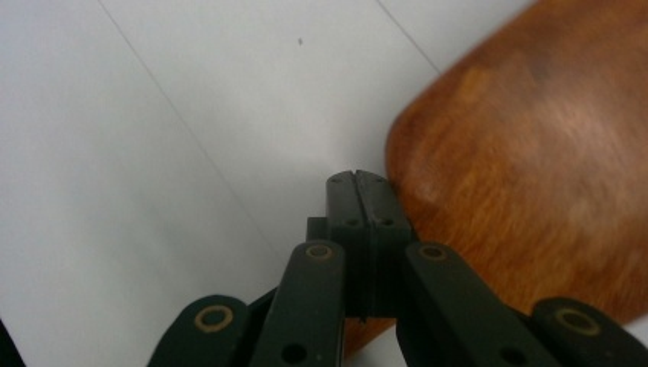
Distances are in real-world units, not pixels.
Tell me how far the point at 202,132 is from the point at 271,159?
0.031 m

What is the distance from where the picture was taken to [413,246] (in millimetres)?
72

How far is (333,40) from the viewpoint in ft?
0.438

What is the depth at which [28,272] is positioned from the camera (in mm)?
137

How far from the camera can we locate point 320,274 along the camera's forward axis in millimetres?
64

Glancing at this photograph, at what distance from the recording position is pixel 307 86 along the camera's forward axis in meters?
0.133

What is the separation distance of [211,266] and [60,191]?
7.4cm

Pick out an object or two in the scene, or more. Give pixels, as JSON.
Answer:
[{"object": "reddish-brown wooden paddle-shaped brush", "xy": [535, 176]}]

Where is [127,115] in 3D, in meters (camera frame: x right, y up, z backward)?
(-0.083, 0.028, -0.139)

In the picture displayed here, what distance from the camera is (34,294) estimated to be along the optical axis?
0.136 meters

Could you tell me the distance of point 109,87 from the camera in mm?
141

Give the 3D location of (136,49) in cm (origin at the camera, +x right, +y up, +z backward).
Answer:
(-8.0, 5.7, -14.1)

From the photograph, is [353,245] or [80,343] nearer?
[353,245]

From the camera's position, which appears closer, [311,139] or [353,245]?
[353,245]

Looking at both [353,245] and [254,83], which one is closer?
[353,245]

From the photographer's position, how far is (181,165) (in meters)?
0.135

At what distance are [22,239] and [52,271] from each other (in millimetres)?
20

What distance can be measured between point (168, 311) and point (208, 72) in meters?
0.098
